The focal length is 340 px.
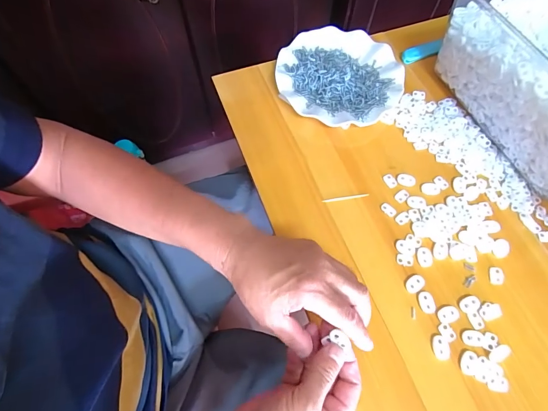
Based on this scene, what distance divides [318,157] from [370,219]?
0.11 metres

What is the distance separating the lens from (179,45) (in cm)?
71.5

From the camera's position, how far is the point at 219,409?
400 mm

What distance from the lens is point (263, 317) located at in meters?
0.31

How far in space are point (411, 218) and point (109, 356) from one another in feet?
1.19

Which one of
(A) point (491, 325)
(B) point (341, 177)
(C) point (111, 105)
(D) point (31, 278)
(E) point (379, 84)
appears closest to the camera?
(D) point (31, 278)

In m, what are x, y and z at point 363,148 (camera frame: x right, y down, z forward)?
(0.129, -0.082, 0.488)

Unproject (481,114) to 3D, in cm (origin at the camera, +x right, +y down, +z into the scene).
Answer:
(28.5, -12.5, 46.7)

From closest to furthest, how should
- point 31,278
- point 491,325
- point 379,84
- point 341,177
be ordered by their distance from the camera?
point 31,278 < point 491,325 < point 341,177 < point 379,84

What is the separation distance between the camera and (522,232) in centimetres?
42.2

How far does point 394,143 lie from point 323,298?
0.941 ft

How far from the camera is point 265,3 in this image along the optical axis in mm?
702

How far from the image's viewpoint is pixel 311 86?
1.633 ft

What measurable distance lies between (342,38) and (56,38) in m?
0.51

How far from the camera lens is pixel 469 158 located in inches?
18.23

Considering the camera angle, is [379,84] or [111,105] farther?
[111,105]

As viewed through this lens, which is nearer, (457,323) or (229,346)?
(457,323)

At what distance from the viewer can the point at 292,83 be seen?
49.9 centimetres

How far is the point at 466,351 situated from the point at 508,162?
0.26 meters

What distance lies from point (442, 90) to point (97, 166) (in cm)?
50.7

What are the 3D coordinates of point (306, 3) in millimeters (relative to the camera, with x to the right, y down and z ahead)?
(73, -452, 764)

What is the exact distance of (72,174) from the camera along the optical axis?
33.5 centimetres

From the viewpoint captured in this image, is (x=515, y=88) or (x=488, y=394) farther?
(x=515, y=88)
